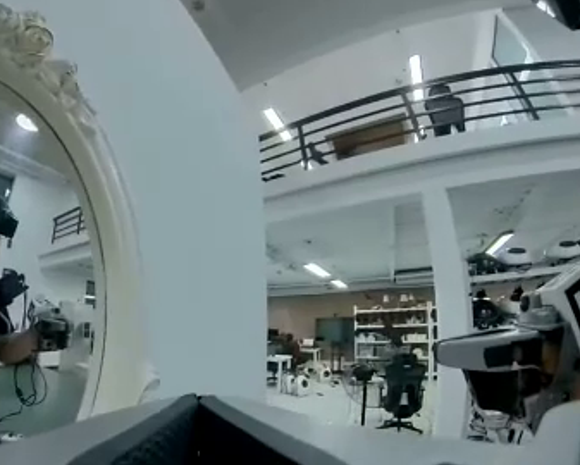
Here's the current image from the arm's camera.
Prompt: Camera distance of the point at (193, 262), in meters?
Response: It's about 0.477 meters away.

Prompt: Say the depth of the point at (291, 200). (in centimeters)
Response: 298.8 centimeters, roughly.

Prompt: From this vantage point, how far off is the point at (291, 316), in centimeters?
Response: That's 578.4 centimeters.

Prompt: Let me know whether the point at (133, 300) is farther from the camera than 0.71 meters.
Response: No

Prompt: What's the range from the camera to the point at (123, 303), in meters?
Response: I'd estimate 0.281 meters.

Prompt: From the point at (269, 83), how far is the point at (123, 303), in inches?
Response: It's about 196.8 inches.

